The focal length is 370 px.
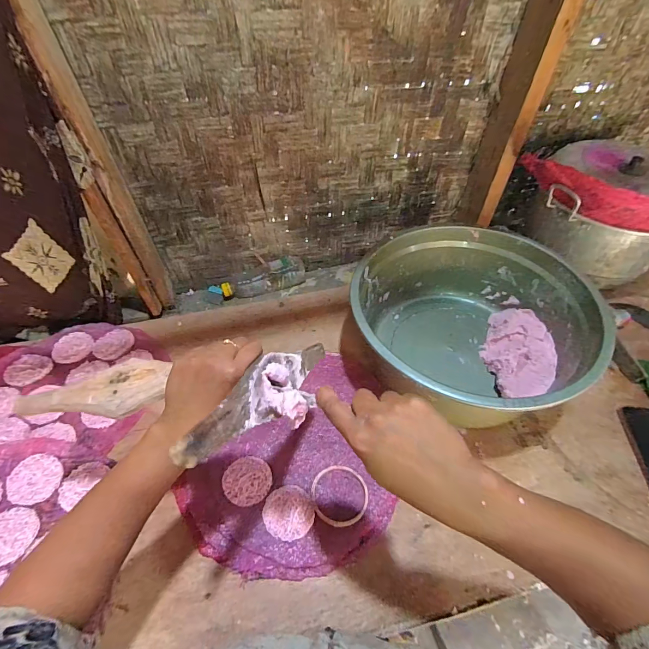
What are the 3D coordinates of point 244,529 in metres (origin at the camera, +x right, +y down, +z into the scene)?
(-0.120, 0.306, 0.545)

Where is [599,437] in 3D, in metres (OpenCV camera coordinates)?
(0.478, 0.196, 0.636)

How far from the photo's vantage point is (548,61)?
2.199ft

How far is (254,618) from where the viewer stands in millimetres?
483

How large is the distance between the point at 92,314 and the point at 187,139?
0.459 metres

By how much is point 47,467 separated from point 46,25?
68.3 centimetres

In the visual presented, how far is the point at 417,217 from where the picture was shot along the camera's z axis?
1.014 metres

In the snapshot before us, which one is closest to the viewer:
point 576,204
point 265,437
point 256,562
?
point 256,562

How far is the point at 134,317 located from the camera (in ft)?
3.121

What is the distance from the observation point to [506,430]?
64.3cm

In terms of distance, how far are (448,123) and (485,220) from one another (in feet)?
0.817

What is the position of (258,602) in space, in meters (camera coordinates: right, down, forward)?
(-0.089, 0.376, 0.494)

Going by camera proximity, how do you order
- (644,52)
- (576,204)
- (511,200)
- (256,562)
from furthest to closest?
(511,200), (644,52), (576,204), (256,562)

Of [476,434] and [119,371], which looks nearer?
[119,371]

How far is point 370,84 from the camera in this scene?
73.6 centimetres

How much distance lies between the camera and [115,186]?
71.5 centimetres

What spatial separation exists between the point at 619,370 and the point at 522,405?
1.269 feet

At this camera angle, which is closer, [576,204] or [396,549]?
[396,549]

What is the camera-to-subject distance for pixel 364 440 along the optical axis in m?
0.295

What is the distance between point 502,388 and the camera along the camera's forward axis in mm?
677

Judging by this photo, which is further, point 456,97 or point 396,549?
point 456,97

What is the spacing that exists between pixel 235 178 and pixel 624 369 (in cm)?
90.4

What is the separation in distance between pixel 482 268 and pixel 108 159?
78.2cm
